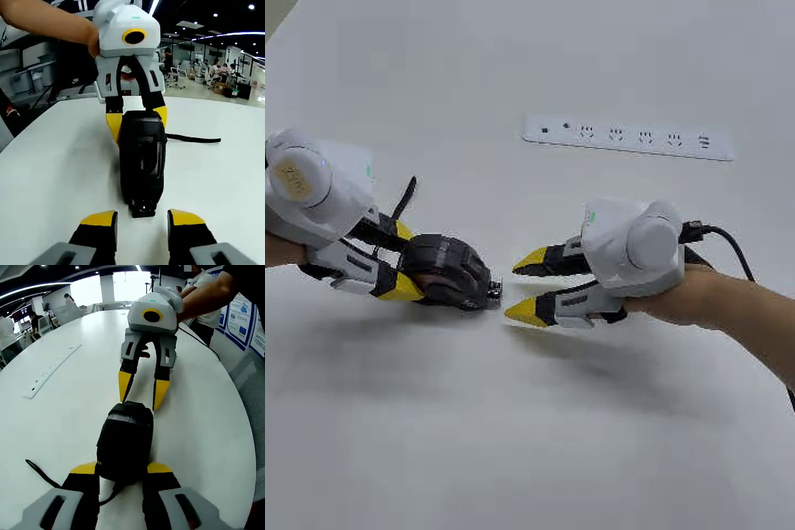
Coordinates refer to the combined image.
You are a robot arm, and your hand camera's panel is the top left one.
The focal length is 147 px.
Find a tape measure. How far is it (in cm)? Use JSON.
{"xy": [142, 158], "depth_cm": 13.1}
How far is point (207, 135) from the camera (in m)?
0.29
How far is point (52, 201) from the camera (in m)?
0.14
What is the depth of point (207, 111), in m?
0.42
